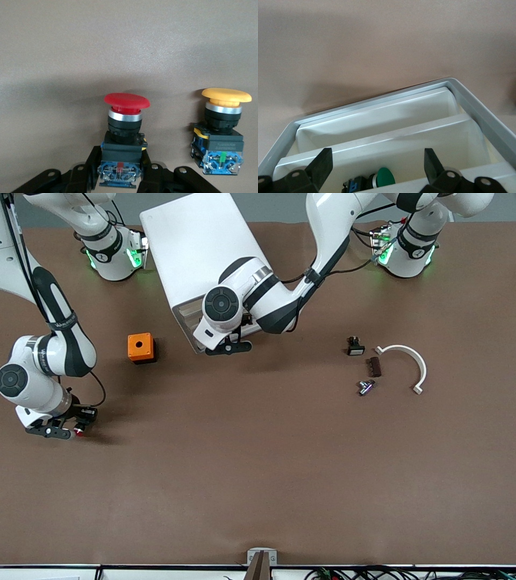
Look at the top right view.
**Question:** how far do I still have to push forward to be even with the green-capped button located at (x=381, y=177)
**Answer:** Roughly 0.042 meters ahead of the tips.

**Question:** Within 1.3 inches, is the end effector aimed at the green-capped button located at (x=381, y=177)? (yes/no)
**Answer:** No

